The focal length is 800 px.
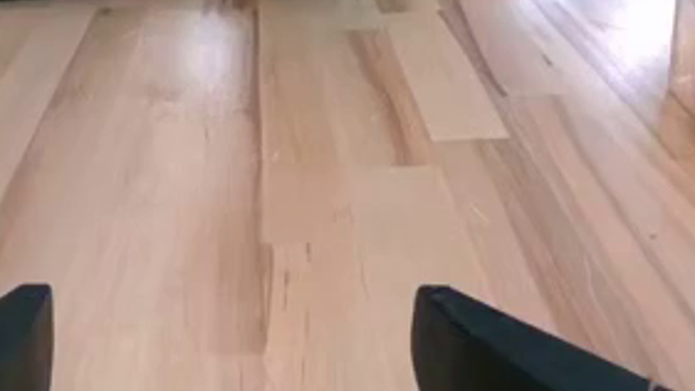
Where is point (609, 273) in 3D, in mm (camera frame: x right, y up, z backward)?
(105, -32, -364)

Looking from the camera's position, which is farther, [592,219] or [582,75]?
[582,75]

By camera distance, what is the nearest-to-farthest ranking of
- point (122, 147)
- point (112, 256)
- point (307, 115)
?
1. point (112, 256)
2. point (122, 147)
3. point (307, 115)

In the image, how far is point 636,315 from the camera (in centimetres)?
34.2

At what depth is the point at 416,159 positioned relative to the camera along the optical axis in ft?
1.45

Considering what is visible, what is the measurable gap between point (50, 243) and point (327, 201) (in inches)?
5.44

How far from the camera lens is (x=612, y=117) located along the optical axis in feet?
1.59

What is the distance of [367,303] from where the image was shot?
34.2 centimetres

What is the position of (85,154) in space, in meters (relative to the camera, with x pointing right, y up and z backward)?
(-0.151, 0.024, -0.442)

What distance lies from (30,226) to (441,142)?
0.23m

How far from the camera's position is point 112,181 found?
416 millimetres

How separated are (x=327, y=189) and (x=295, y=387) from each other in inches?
5.44

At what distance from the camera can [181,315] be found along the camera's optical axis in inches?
12.92

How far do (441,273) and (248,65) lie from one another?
248 mm

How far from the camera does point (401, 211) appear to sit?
1.311 feet

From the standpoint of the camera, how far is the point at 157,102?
0.50 meters

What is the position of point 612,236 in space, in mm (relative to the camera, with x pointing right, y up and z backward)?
(113, -18, -387)

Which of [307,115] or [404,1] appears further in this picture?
[404,1]

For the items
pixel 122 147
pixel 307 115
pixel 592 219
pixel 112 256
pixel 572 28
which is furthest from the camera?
pixel 572 28

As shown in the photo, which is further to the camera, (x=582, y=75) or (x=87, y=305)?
(x=582, y=75)

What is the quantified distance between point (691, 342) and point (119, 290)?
0.22 m

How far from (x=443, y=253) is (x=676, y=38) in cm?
23.6

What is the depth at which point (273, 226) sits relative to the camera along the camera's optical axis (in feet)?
1.27
